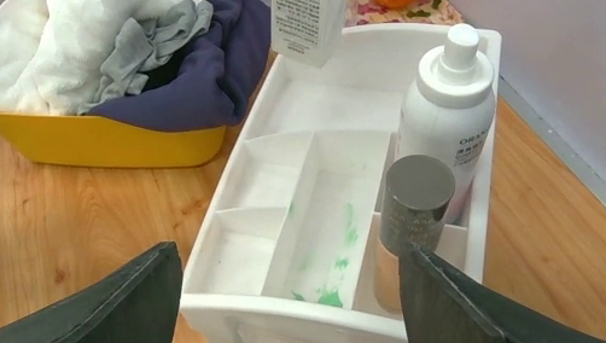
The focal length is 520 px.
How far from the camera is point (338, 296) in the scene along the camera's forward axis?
0.321 m

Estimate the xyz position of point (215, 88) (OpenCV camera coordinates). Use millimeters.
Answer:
(-86, -81, 510)

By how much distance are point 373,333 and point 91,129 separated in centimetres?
45.9

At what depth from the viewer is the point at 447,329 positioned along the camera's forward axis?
0.102 m

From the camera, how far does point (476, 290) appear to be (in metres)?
0.105

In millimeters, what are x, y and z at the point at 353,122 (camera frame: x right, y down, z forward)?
(39, -38, 406)

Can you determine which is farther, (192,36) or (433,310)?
(192,36)

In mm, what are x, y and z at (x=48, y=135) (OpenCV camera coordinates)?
(-304, -42, 612)

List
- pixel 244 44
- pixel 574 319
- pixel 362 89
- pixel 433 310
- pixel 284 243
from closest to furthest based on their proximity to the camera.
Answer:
pixel 433 310 → pixel 284 243 → pixel 362 89 → pixel 574 319 → pixel 244 44

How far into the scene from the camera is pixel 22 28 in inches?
25.17

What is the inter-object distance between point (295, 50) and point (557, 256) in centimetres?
40.0

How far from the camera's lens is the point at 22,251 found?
59.9 cm

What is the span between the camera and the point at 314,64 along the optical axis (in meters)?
0.297

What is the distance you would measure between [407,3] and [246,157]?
0.518 meters

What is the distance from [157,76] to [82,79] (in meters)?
0.100

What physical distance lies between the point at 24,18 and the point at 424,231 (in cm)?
61.8

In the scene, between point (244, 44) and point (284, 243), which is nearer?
point (284, 243)

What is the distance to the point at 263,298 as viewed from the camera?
0.269m

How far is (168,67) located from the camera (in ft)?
1.854

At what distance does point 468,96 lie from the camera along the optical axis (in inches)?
9.08

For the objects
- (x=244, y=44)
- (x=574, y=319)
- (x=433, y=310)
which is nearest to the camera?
(x=433, y=310)

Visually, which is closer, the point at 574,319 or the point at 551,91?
the point at 574,319

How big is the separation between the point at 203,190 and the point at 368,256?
388 mm
